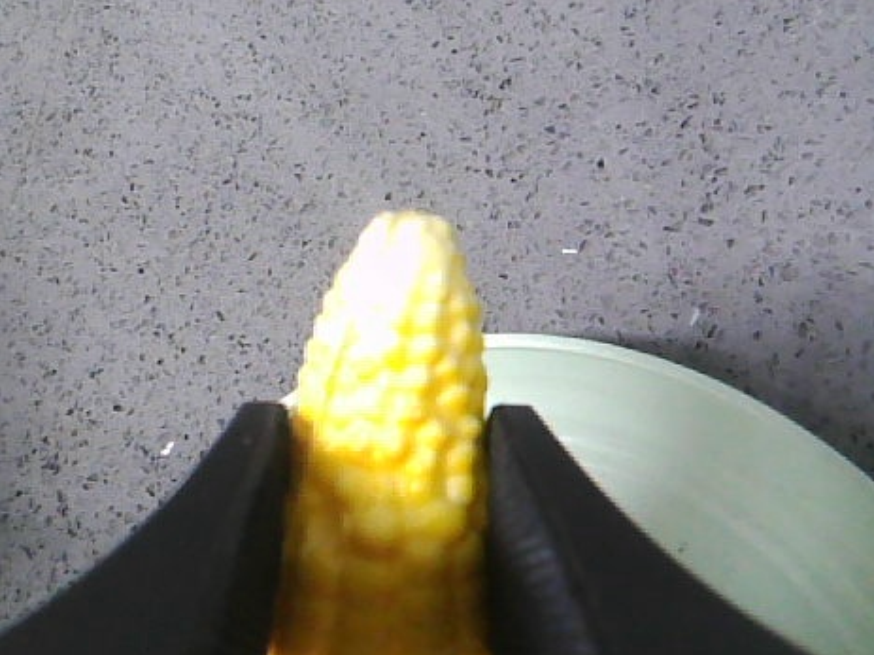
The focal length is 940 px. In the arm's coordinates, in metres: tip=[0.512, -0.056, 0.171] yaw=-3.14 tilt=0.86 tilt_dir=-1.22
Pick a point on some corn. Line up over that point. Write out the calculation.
Corn: pixel (380, 627)
Where the gripper would land: (391, 478)
Gap right in the picture ≈ 0.002 m
Gap up in the picture ≈ -0.018 m
Picture right, in the arm's axes = (cos(yaw), sin(yaw)) = (cos(-3.14), sin(-3.14)) = (-1.000, -0.002)
Picture up, in the arm's axes = (-sin(yaw), cos(yaw)) = (0.002, -1.000)
Move = gap right × picture right + gap up × picture up = 0.002 × (-1.000, -0.002) + (-0.018) × (0.002, -1.000) = (-0.002, 0.018) m
Goal = tip + move = (0.512, -0.056) + (-0.002, 0.018) = (0.510, -0.038) m
Length of the move = √((-0.002)² + 0.018²) = 0.018 m
Already lined up (within 0.02 m)? 0.018 < 0.02, so yes
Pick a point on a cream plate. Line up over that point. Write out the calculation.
Cream plate: pixel (778, 523)
Where the gripper would land: (391, 478)
Gap right in the picture ≈ 0.048 m
Gap up in the picture ≈ 0.005 m, after correcting for the viewing angle (in raw pixels, the point is below the landing spot)
Picture right, in the arm's axes = (cos(yaw), sin(yaw)) = (cos(-3.14), sin(-3.14)) = (-1.000, -0.002)
Picture up, in the arm's axes = (-sin(yaw), cos(yaw)) = (0.002, -1.000)
Move = gap right × picture right + gap up × picture up = 0.048 × (-1.000, -0.002) + 0.005 × (0.002, -1.000) = (-0.048, -0.005) m
Goal = tip + move = (0.512, -0.056) + (-0.048, -0.005) = (0.464, -0.061) m
Length of the move = √((-0.048)² + (-0.005)²) = 0.048 m
Already lined up (within 0.02 m)? 0.048 ≥ 0.02, so no
